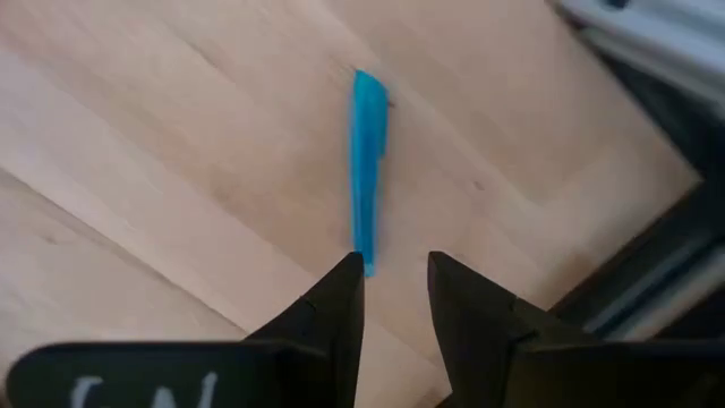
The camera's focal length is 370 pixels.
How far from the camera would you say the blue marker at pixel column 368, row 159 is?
approx. 0.154m

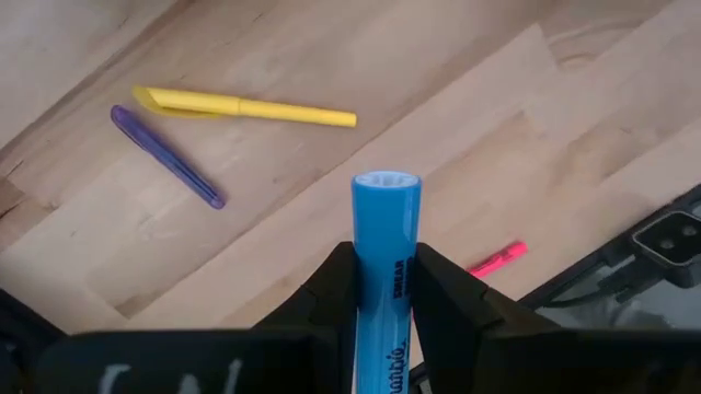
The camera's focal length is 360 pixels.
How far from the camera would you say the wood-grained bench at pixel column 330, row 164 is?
approx. 0.251m

